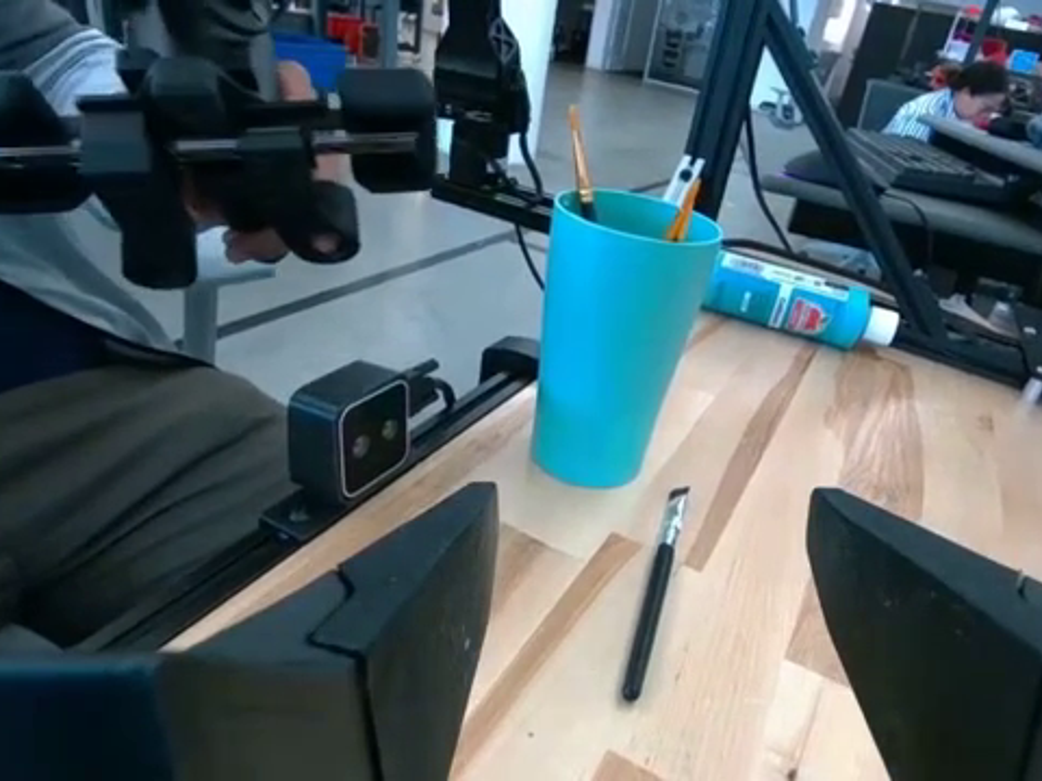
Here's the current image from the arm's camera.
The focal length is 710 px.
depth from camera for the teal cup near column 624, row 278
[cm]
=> 29
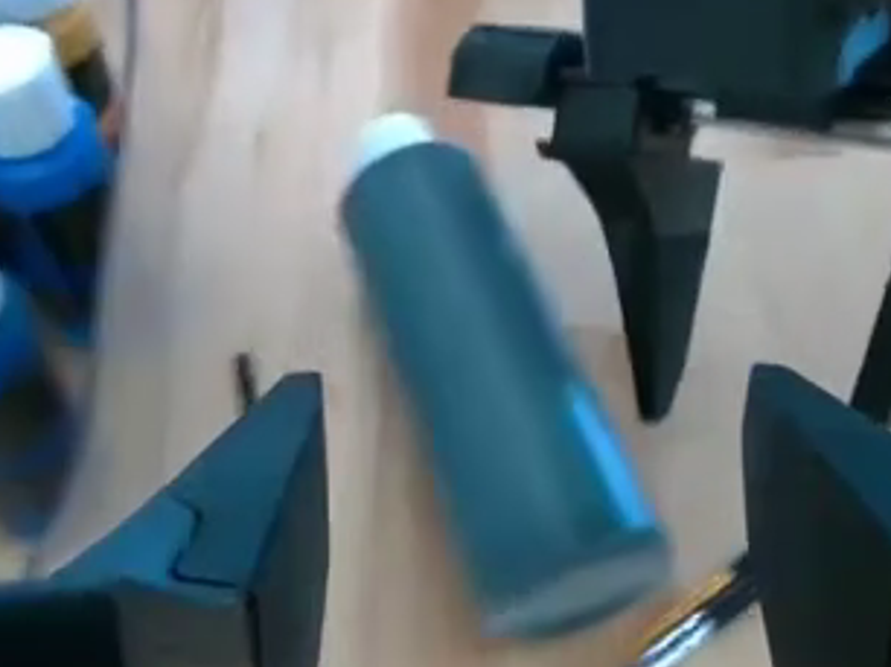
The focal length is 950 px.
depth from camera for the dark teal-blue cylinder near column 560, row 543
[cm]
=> 21
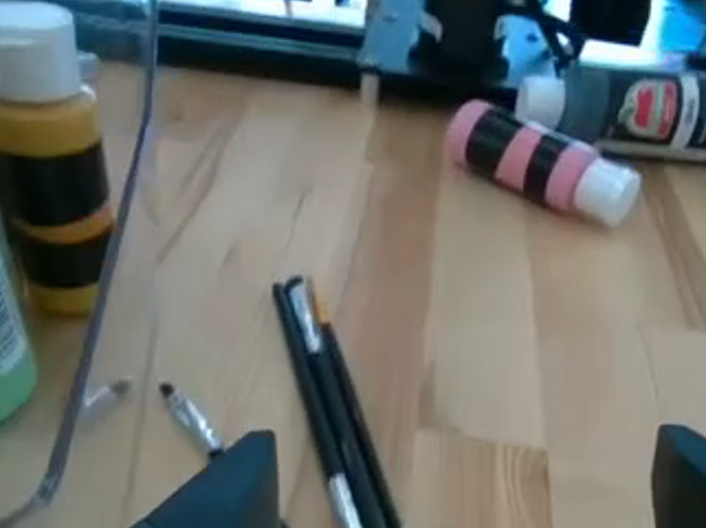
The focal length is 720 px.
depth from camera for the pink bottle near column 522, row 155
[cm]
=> 36
